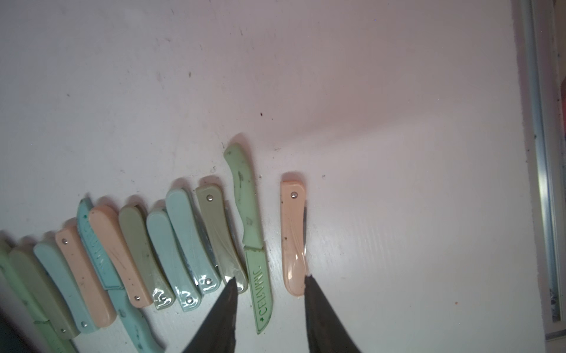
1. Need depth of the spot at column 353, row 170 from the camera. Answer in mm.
172 millimeters.
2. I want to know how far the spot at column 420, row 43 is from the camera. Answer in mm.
156 millimeters.
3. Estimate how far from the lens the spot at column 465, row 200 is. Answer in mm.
172 millimeters.
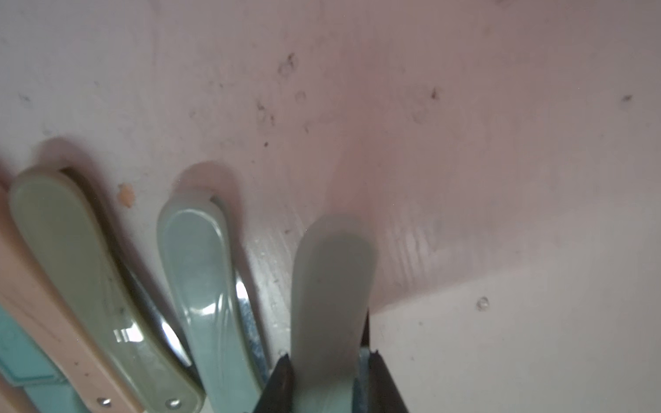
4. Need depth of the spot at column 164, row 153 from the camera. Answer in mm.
89 millimeters.
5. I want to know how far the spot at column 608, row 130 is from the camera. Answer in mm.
86 millimeters.
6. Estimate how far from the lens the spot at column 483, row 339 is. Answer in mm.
114 millimeters.
